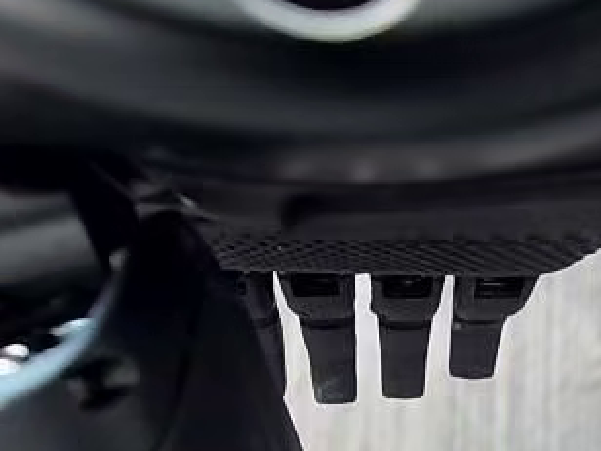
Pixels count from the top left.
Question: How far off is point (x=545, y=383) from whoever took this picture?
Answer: 53.5 centimeters

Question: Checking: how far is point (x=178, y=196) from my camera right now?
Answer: 6.6 centimeters

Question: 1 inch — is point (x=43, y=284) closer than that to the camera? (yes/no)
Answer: no

